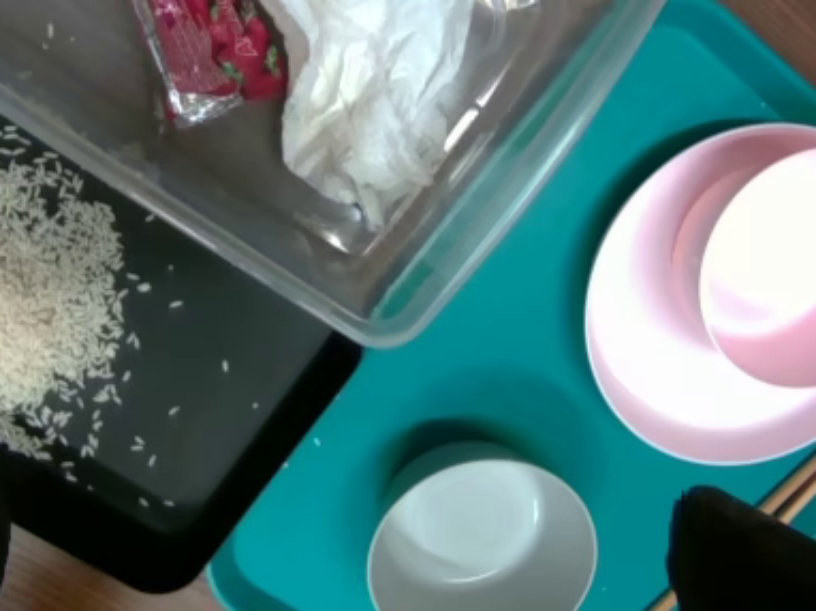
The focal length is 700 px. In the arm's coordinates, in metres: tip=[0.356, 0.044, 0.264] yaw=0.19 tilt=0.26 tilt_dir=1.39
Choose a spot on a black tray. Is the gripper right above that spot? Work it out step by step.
Black tray: pixel (152, 550)
Spot straight below the gripper: (289, 222)
Error right in the picture ≈ -0.076 m
Error up in the picture ≈ -0.183 m
Picture right, in the arm's axes = (cos(yaw), sin(yaw)) = (cos(0.19), sin(0.19)) = (0.982, 0.189)
Picture up, in the arm's axes = (-sin(yaw), cos(yaw)) = (-0.189, 0.982)
Move = error right * picture right + error up * picture up = -0.076 * (0.982, 0.189) + (-0.183) * (-0.189, 0.982) = (-0.040, -0.194) m
Target = tip + move = (0.356, 0.044) + (-0.040, -0.194) = (0.316, -0.150) m
Distance to move = sqrt((-0.040)^2 + (-0.194)^2) = 0.198 m
Lined up (within 0.02 m)? 0.198 >= 0.02, so no
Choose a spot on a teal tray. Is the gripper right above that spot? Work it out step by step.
Teal tray: pixel (490, 374)
Spot straight below the gripper: (289, 222)
Error right in the picture ≈ 0.111 m
Error up in the picture ≈ -0.084 m
Picture right, in the arm's axes = (cos(yaw), sin(yaw)) = (cos(0.19), sin(0.19)) = (0.982, 0.189)
Picture up, in the arm's axes = (-sin(yaw), cos(yaw)) = (-0.189, 0.982)
Move = error right * picture right + error up * picture up = 0.111 * (0.982, 0.189) + (-0.084) * (-0.189, 0.982) = (0.125, -0.062) m
Target = tip + move = (0.356, 0.044) + (0.125, -0.062) = (0.481, -0.018) m
Distance to move = sqrt(0.125^2 + (-0.062)^2) = 0.140 m
Lined up (within 0.02 m)? 0.140 >= 0.02, so no
